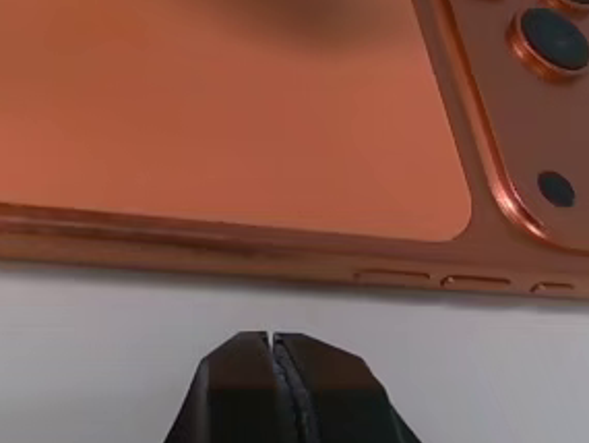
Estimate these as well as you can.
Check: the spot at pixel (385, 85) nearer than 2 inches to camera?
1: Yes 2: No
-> 2
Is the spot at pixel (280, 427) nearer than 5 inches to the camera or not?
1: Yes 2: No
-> 1
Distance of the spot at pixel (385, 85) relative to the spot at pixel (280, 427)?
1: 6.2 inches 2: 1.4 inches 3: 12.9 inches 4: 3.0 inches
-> 4
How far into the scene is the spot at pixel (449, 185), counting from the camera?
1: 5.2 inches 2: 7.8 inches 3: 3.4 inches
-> 1
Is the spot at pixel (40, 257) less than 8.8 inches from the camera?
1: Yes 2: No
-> 1
